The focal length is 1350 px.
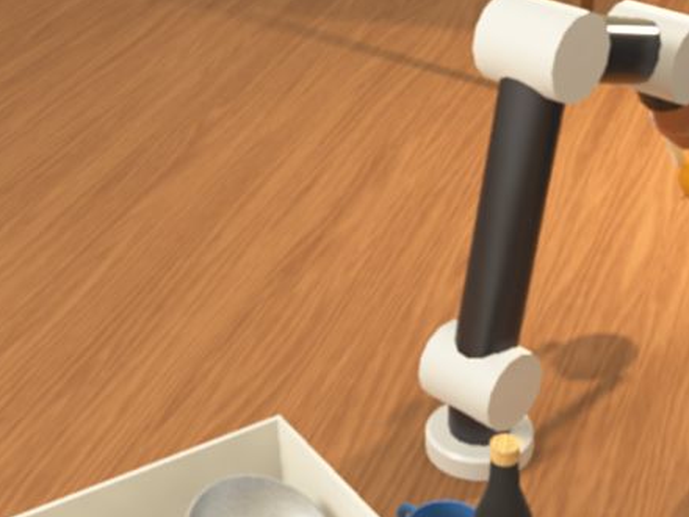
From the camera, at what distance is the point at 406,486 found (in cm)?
164.9

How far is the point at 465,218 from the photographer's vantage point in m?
2.236

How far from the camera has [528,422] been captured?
5.556 feet

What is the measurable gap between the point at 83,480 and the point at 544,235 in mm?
870

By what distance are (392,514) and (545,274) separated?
59.8 cm

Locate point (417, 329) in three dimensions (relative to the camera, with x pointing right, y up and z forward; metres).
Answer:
(0.105, -0.103, 1.951)

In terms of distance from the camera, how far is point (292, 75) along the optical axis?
279.6 cm

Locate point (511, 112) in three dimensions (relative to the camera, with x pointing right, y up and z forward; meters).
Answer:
(0.185, 0.162, 1.502)

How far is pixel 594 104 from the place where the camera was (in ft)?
8.575

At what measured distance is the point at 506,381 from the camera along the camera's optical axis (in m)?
1.591

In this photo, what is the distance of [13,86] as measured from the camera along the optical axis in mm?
2805

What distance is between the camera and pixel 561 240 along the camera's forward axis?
2.160 m

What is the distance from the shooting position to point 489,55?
4.921ft

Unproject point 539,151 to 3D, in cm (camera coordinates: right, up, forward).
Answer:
(21.8, 12.0, 151.2)
